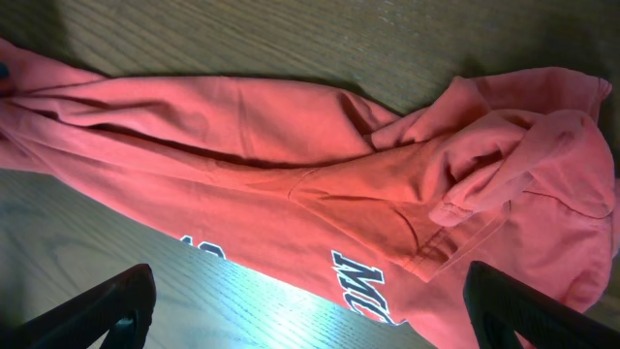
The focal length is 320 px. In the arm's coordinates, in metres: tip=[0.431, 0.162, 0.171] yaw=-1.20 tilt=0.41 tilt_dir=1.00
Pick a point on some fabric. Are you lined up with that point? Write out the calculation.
Fabric: pixel (352, 198)
Spot straight below the gripper: (357, 198)
Offset right in the image ≈ -0.004 m
Offset up in the image ≈ 0.000 m
Image right, in the arm's axes = (cos(yaw), sin(yaw)) = (cos(-1.20), sin(-1.20)) = (0.362, -0.932)
Image up, in the arm's axes = (-sin(yaw), cos(yaw)) = (0.932, 0.362)
Move = offset right × image right + offset up × image up = -0.004 × (0.362, -0.932) + 0.000 × (0.932, 0.362) = (-0.001, 0.004) m
Target = tip + move = (0.431, 0.162) + (-0.001, 0.004) = (0.430, 0.166) m
Length of the move = √((-0.001)² + 0.004²) = 0.004 m
Lined up (within 0.02 m)? 0.004 < 0.02, so yes
